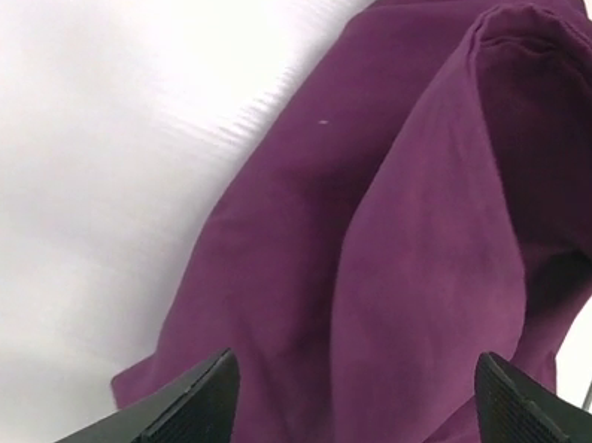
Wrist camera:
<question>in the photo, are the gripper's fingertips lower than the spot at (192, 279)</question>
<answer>yes</answer>
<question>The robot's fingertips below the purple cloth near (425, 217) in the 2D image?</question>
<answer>yes</answer>
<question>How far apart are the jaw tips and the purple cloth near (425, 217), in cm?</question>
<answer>approx. 5.8cm</answer>
